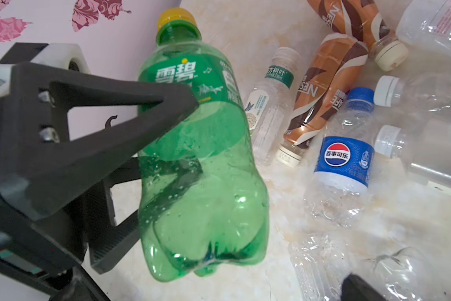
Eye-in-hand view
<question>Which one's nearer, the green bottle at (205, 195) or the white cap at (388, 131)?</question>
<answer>Measured from the camera, the closer of the green bottle at (205, 195) and the white cap at (388, 131) is the green bottle.</answer>
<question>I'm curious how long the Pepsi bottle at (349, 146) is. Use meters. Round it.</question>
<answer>Tip to tip, the Pepsi bottle at (349, 146) measures about 0.17 meters.</answer>
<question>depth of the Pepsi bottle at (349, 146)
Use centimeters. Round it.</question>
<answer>From where the picture was taken, the Pepsi bottle at (349, 146) is about 28 centimeters away.</answer>
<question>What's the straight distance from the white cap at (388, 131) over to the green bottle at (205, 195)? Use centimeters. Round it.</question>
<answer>The direct distance between the white cap at (388, 131) and the green bottle at (205, 195) works out to 25 centimeters.</answer>
